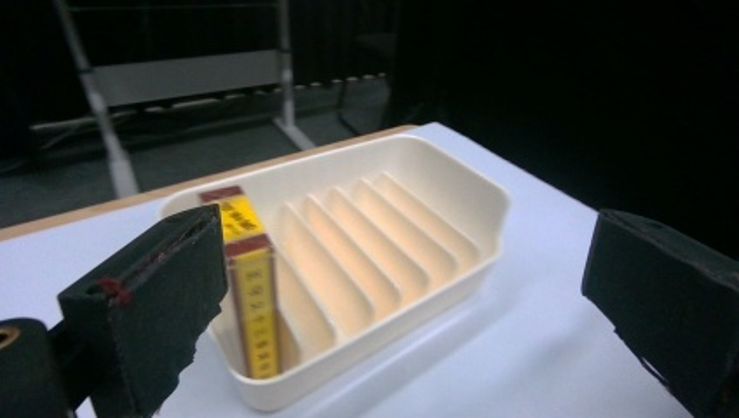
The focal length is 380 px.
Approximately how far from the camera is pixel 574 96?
1.02 m

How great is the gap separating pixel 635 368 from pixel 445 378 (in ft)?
0.49

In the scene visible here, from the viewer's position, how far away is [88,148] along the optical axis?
1.62m

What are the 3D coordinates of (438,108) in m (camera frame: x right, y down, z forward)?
(0.278, -0.408, 1.531)

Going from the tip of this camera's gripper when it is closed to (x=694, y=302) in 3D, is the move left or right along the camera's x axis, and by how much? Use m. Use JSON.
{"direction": "right", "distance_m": 0.041}

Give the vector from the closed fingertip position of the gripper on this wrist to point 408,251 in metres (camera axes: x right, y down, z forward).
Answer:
(0.022, 0.026, 0.188)

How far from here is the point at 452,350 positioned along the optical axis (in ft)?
0.94

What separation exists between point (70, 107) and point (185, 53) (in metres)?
0.57

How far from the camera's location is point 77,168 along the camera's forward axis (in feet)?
4.93

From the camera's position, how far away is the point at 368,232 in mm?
300

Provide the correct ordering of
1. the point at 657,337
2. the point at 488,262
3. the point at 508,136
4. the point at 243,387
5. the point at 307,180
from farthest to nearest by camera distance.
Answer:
the point at 508,136 → the point at 307,180 → the point at 488,262 → the point at 243,387 → the point at 657,337

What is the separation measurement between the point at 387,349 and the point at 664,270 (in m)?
0.24

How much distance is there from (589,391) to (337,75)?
2374 mm

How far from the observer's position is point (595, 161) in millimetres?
1005

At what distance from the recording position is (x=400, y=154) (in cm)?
36.6

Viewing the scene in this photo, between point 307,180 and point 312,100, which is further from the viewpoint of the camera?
point 312,100

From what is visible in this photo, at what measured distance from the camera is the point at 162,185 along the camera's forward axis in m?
1.46

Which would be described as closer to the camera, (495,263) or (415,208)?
(415,208)

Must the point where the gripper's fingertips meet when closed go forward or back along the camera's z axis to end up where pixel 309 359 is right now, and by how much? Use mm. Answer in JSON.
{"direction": "forward", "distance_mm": 104}

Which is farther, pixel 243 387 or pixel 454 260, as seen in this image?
pixel 454 260

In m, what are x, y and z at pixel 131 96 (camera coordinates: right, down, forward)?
(-0.939, -0.446, 1.481)

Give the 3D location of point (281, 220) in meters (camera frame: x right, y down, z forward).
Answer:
(-0.073, 0.009, 0.312)

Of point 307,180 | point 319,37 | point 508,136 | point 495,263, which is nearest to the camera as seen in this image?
point 307,180

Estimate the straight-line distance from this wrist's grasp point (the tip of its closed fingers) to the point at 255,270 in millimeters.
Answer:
97

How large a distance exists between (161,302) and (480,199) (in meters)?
0.29

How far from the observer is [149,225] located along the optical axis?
14.56 inches
